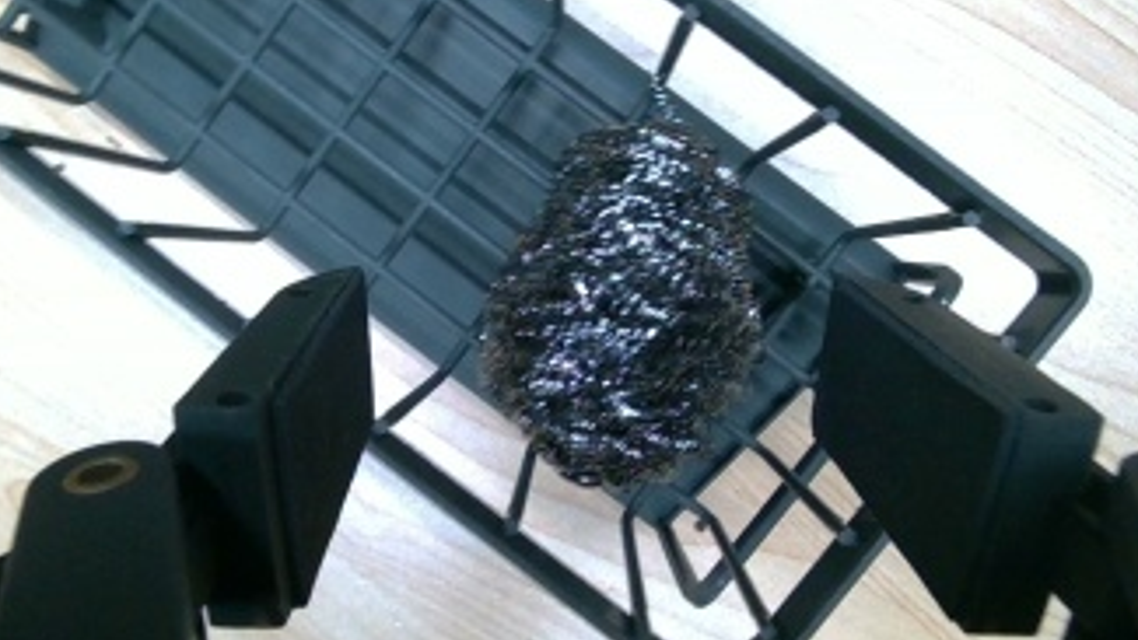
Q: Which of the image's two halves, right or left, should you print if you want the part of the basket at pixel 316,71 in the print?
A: left
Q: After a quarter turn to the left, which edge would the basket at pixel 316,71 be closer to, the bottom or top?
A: bottom
